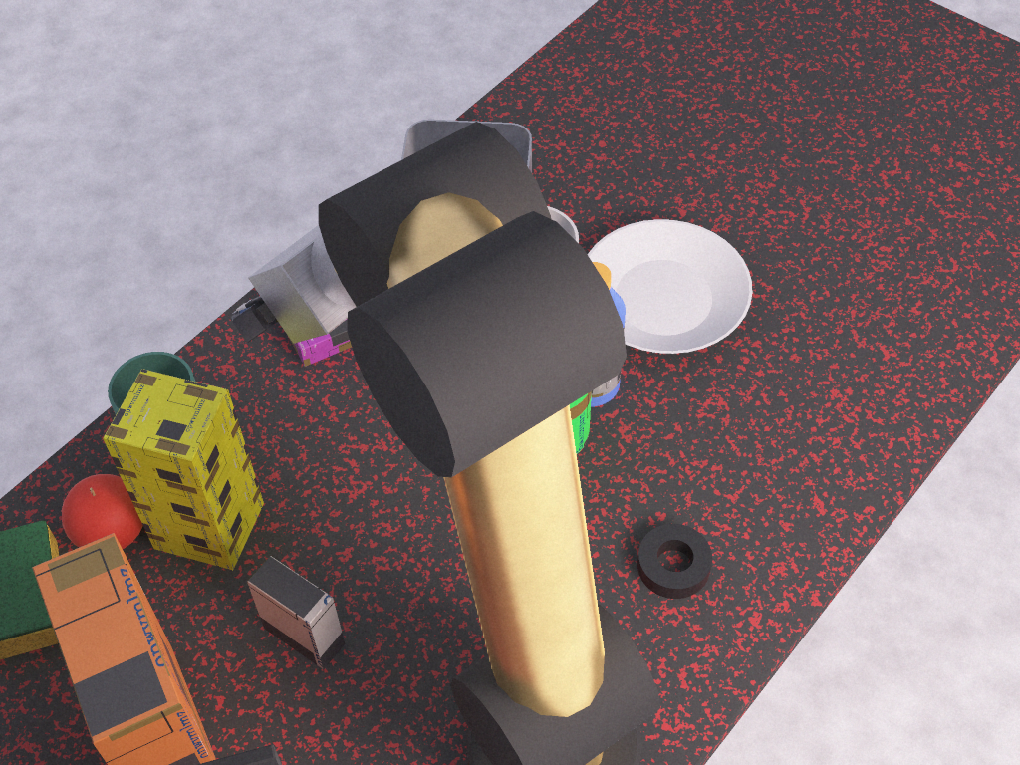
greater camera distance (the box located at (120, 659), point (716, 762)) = point (716, 762)
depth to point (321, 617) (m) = 1.14
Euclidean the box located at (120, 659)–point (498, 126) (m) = 0.72
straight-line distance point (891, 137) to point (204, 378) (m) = 0.79
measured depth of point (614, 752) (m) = 1.11
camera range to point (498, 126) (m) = 1.47
